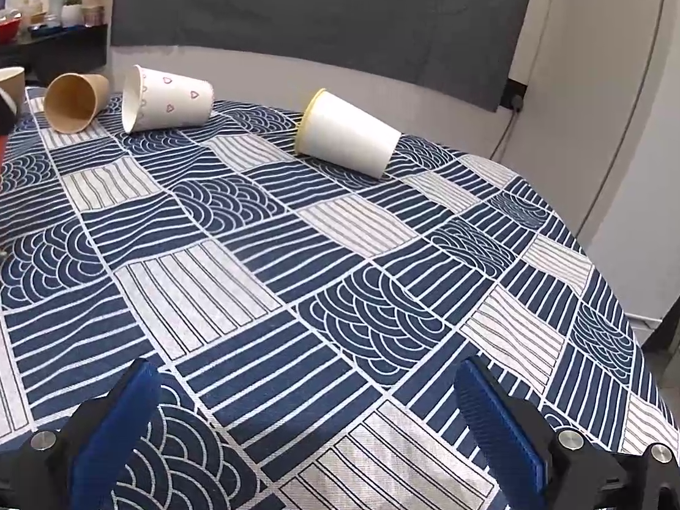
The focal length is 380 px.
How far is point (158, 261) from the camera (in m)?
0.22
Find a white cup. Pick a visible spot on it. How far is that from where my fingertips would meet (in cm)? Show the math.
Where the fingertips would meet: pixel (304, 360), depth ≈ 12.9 cm
White cup: pixel (338, 132), depth ≈ 33.8 cm
Forward = object depth - fingertip depth = 33.8 - 12.9 = 20.9 cm
Right of the fingertips ≈ 3.4 cm
Down from the fingertips ≈ -15.3 cm
Distance = √(forward² + right² + down²) = √(20.9² + 3.4² + (-15.3)²) = 26.1 cm
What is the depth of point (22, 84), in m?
0.34
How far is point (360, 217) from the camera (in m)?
0.31
